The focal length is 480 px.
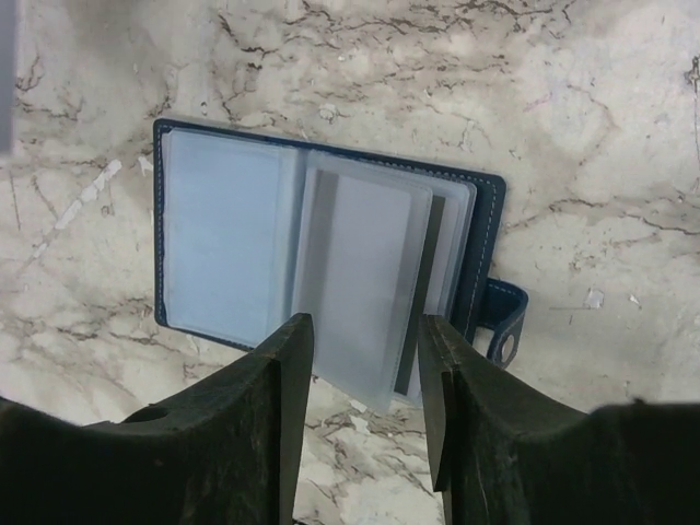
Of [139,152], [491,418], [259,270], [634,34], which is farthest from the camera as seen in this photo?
[139,152]

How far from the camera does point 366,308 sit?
19.8 cm

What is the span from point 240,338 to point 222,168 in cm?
8.0

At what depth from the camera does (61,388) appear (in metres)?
0.31

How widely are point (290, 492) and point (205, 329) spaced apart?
0.444 ft

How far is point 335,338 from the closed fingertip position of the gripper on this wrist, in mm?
62

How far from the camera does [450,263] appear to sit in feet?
0.58

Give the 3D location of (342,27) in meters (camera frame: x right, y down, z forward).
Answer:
(-0.002, -0.092, 0.187)

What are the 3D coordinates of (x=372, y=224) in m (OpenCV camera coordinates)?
(0.009, -0.015, 0.184)

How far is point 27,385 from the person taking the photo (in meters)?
0.32

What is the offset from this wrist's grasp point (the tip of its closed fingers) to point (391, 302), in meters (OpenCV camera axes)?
(0.011, -0.003, 0.044)

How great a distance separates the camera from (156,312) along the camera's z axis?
0.25m

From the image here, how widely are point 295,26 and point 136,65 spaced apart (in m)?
0.08

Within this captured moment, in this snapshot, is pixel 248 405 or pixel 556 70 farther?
pixel 556 70

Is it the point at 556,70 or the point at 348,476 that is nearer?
the point at 556,70

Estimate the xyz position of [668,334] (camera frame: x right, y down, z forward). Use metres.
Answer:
(0.120, 0.027, 0.168)

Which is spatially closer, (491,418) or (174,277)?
(491,418)

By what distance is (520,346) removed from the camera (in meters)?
0.19

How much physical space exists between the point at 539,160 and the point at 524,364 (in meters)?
0.08

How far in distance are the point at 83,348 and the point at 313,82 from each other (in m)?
0.21

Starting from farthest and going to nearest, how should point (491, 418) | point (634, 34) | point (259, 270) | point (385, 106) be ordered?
point (259, 270) → point (385, 106) → point (634, 34) → point (491, 418)

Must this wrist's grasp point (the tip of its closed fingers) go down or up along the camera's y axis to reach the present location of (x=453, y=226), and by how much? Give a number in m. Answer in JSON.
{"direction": "up", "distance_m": 0.032}

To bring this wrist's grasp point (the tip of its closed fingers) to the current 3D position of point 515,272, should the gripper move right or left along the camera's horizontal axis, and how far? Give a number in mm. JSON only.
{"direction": "right", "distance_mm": 61}

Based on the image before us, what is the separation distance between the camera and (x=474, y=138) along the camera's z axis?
178mm

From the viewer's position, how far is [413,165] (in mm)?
186

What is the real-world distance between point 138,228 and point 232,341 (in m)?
0.08

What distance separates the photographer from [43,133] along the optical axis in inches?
10.19
